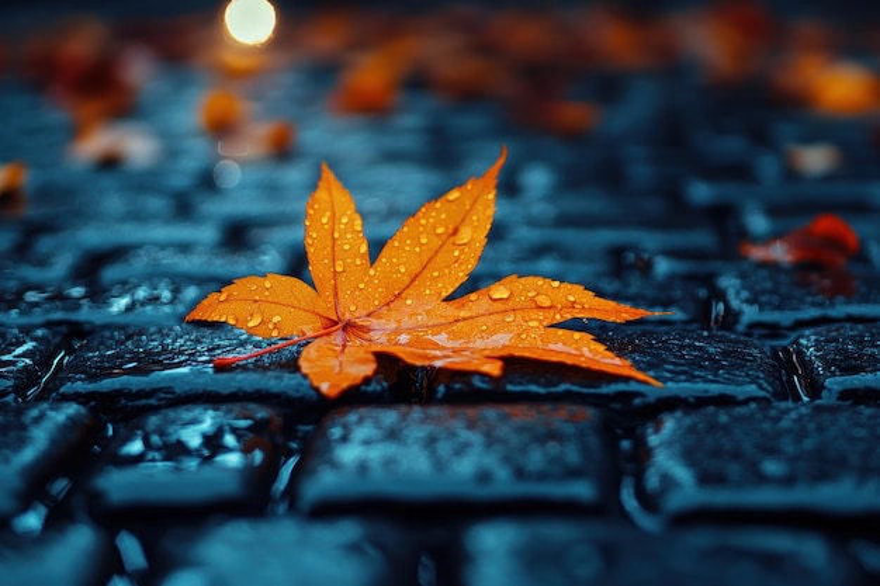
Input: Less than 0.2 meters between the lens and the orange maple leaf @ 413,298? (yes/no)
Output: No.
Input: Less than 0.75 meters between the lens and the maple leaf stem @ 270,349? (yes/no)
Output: Yes.
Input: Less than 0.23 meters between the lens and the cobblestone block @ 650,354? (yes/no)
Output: No.
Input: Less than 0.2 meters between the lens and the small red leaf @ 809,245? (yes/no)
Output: No.
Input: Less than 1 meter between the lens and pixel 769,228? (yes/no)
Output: Yes.
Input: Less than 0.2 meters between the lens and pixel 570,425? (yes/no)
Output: No.
